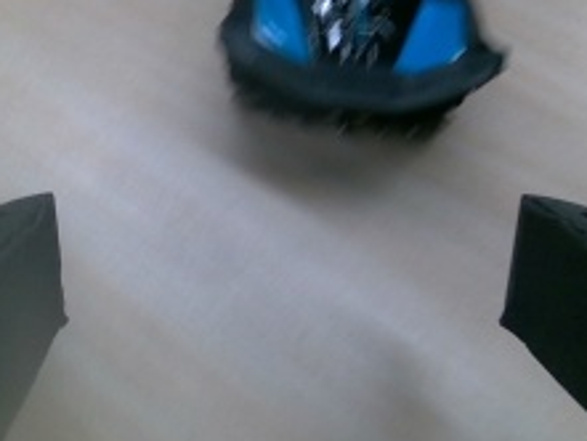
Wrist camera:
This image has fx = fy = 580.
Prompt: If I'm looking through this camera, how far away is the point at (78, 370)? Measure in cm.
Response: about 13.2 centimetres

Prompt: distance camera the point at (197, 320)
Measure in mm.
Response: about 139 millimetres

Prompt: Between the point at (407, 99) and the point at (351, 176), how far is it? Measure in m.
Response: about 0.029 metres

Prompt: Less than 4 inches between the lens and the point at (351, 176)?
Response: no

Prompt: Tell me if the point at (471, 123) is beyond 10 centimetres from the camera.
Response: yes

